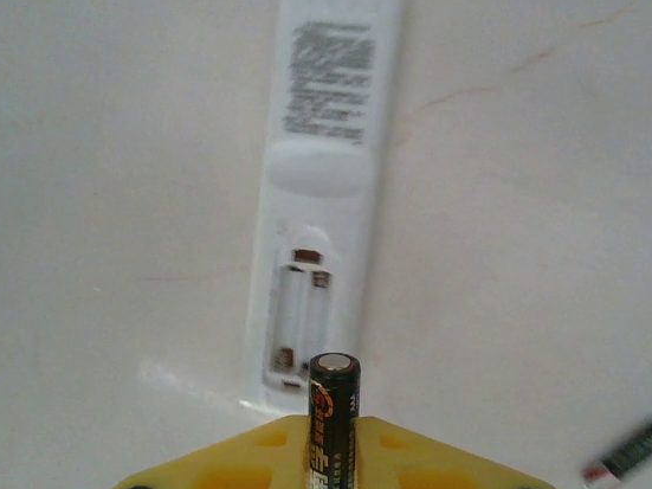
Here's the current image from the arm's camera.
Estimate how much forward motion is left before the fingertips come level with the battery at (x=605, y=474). 7.5 centimetres.
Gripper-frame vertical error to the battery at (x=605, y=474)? Down by 10.0 centimetres.
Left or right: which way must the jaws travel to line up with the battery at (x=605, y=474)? Right.
